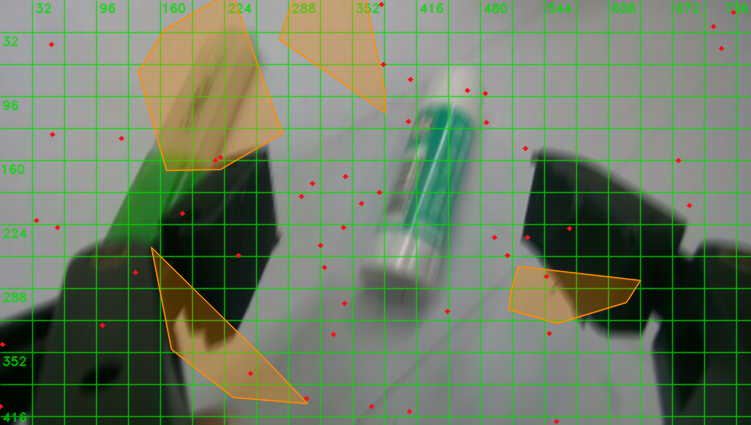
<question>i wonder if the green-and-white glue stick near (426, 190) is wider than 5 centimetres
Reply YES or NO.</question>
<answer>NO</answer>
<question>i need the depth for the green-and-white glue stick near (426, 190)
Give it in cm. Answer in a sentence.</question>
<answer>The z-distance from the camera to the green-and-white glue stick near (426, 190) is 13.1 centimetres.</answer>
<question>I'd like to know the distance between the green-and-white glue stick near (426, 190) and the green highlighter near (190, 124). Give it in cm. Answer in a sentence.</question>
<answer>The estimated distance from the green highlighter near (190, 124) to the green-and-white glue stick near (426, 190) is 10.1 centimetres.</answer>
